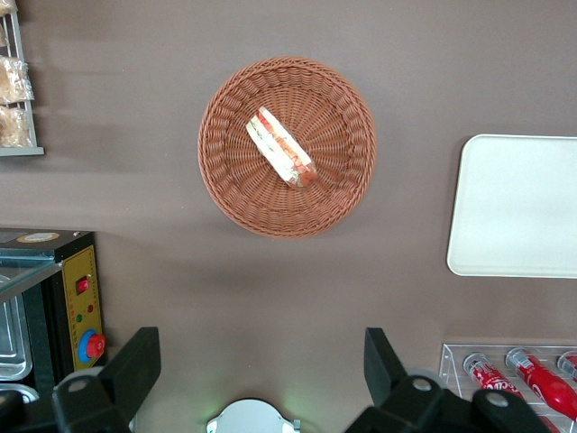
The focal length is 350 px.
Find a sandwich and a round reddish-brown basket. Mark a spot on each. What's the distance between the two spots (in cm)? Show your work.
Sandwich: at (281, 149), depth: about 52.7 cm
Round reddish-brown basket: at (226, 199), depth: about 60.4 cm
Gap across the image: about 12.0 cm
Depth gap = 60.4 - 52.7 = 7.7 cm
Distance = sqrt(gap across the image^2 + depth gap^2) = sqrt(12.0^2 + 7.7^2) = 14.3 cm
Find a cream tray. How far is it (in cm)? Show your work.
Position in the image: (517, 207)
Edge pixels: (511, 276), (514, 135)
Apparent size = sqrt((514 - 511)^2 + (276 - 135)^2) = 141 px
True size: about 26.8 cm
Distance = focal length * true size / apparent size = 350 * 26.8 / 141 = 66.5 cm
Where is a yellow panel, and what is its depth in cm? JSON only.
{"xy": [77, 289], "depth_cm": 60.7}
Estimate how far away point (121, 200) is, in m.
0.647
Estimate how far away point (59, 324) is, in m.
0.573
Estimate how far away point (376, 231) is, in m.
0.660
